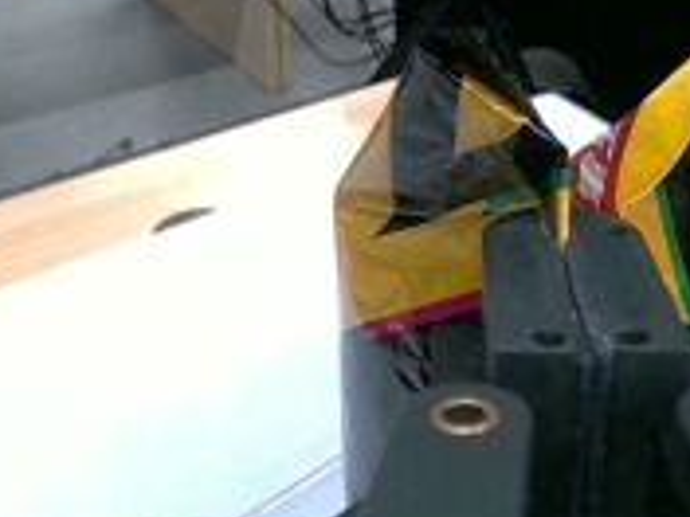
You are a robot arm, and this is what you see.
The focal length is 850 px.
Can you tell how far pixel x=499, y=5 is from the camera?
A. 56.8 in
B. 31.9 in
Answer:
A
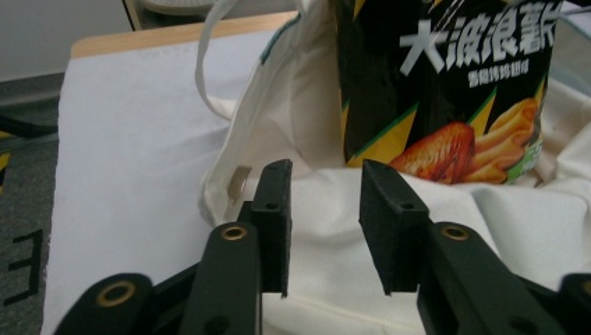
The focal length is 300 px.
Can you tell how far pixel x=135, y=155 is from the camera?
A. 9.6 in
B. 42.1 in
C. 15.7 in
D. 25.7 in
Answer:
A
